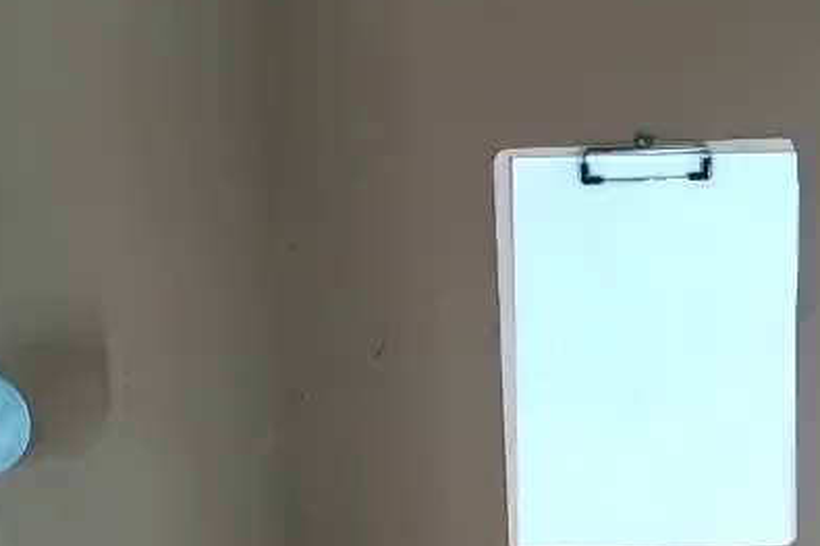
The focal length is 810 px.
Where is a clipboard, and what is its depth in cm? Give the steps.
Pixel: (646, 252)
Edges: (500, 349), (795, 338)
Size in pixels = √((795 − 500)² + (349 − 338)²) = 295 px
Physical size ≈ 22.2 cm
Distance from the camera = focal length × physical size ÷ size in pixels = 810 × 22.2 ÷ 295 = 61.0 cm
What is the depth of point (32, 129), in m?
0.59
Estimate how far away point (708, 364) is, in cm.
60.5
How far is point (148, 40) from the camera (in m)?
0.58
